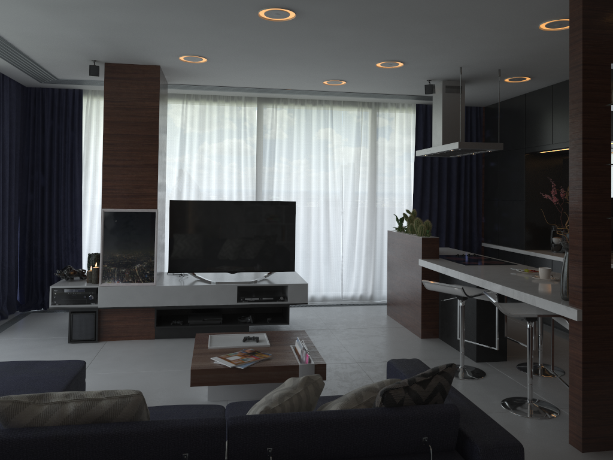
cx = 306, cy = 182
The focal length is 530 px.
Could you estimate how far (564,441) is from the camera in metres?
2.95

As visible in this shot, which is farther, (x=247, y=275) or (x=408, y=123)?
(x=408, y=123)

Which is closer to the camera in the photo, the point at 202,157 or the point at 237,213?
the point at 237,213

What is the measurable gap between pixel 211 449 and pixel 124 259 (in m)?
3.39

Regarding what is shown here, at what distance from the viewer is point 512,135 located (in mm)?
6300

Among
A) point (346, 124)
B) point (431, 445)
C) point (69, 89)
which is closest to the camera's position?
point (431, 445)

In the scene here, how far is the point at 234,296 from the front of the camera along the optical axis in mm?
4976

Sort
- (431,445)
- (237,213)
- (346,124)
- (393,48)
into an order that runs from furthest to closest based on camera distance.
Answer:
(346,124) > (237,213) > (393,48) > (431,445)

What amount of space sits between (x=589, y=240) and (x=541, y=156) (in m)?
3.48

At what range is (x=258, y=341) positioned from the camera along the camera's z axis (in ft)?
11.8

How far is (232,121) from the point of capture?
6.54m

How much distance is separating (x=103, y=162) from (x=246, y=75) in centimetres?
162

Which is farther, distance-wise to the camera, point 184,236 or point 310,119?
point 310,119

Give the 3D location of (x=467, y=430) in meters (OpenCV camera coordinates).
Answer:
(0.59, 0.91, 1.93)

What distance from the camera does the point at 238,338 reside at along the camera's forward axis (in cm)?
371

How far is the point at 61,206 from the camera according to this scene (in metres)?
6.10

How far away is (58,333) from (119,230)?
1.22 m

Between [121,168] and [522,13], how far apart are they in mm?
3568

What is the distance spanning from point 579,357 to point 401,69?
9.84ft

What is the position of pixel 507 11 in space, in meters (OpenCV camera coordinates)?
(1.29, -1.10, 3.39)

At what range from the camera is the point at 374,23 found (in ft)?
12.0

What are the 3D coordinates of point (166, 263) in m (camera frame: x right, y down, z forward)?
(-1.69, 0.97, 6.40)

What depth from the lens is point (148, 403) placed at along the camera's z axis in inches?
134
